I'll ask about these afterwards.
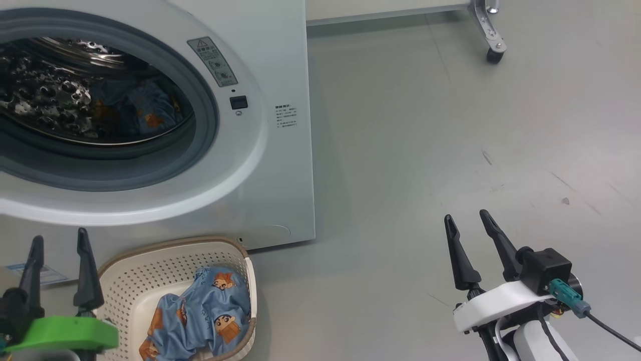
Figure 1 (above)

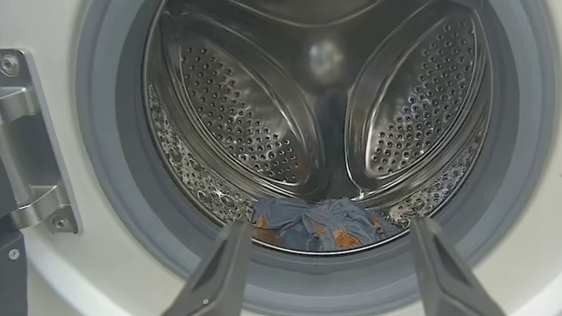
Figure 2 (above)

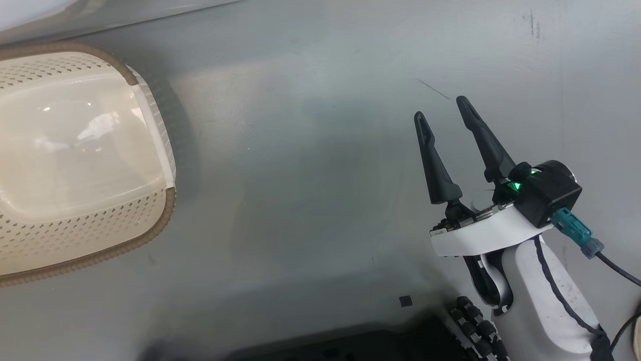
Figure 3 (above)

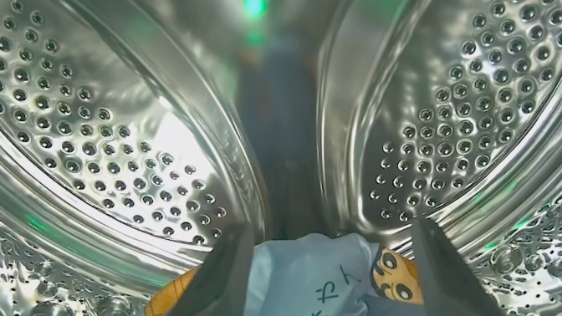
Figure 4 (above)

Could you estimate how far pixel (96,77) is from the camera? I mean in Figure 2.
about 27.7 cm

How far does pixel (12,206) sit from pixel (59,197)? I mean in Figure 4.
about 2.6 cm

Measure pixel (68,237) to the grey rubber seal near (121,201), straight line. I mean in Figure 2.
about 6.0 cm

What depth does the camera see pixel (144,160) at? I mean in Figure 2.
about 32.0 cm

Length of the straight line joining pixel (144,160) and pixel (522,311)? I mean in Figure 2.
about 31.8 cm

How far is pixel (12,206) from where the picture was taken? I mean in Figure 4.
about 26.1 cm

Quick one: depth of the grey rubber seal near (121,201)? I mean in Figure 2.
about 31.4 cm

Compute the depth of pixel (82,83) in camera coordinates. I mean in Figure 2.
about 27.9 cm

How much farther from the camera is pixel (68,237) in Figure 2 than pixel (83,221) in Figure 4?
5.3 cm

